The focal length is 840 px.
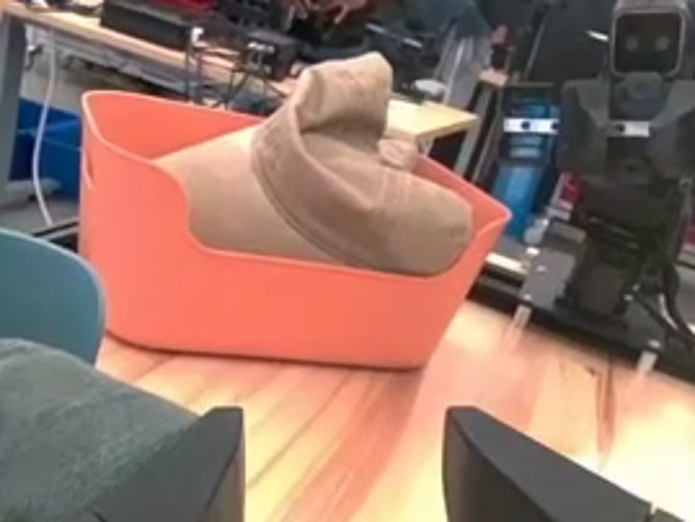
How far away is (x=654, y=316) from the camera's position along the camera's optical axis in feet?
2.497

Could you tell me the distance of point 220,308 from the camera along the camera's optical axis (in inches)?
19.65

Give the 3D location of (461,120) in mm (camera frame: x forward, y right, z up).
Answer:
(2422, 313, 394)

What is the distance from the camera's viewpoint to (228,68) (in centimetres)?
221.5

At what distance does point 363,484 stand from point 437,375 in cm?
16.7

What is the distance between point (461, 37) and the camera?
3230 mm

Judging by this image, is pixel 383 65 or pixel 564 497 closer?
pixel 564 497

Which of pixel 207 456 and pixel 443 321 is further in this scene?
pixel 443 321

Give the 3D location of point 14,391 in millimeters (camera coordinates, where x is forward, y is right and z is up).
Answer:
(154, -64, -25)

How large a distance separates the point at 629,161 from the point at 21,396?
0.488 metres

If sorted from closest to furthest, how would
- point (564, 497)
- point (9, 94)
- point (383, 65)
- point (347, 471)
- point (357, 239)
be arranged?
point (564, 497), point (347, 471), point (357, 239), point (383, 65), point (9, 94)

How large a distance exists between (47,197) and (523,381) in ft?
9.749

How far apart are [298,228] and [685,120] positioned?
248mm

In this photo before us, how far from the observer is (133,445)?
146 mm

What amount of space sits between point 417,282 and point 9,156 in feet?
9.289

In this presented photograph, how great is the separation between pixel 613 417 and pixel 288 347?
0.244 m

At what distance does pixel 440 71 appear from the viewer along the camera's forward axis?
3157 mm

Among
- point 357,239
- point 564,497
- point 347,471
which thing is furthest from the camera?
point 357,239

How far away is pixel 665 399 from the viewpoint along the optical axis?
670 mm

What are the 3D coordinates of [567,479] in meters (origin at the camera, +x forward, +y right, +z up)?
(0.083, 0.021, -0.022)

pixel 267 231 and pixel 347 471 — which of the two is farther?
pixel 267 231

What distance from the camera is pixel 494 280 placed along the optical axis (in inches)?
31.53

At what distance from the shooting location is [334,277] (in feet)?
1.686
